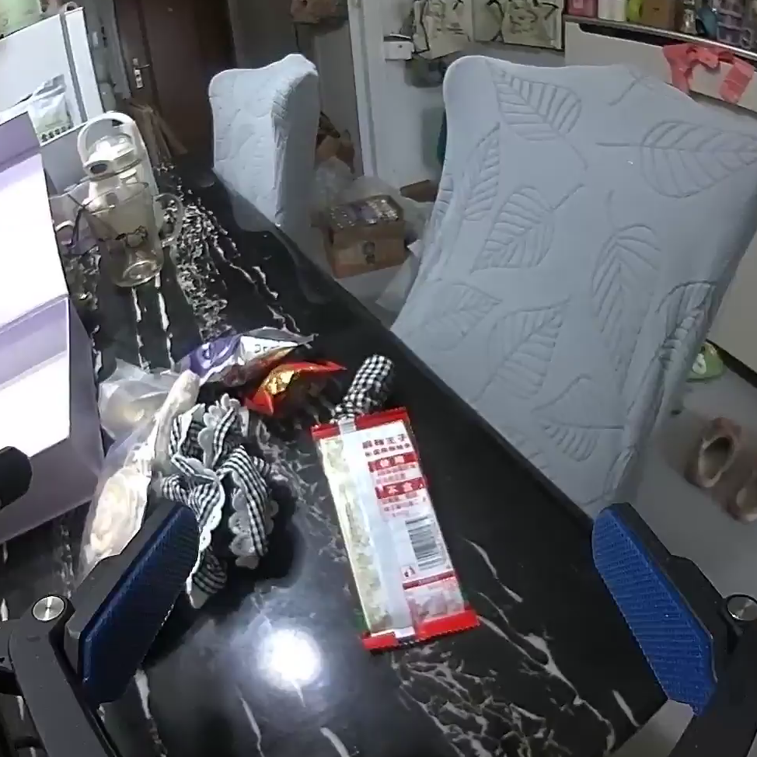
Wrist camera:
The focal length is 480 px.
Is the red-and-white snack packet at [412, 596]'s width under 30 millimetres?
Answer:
No
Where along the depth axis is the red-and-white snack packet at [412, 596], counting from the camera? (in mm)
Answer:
Around 224 millimetres
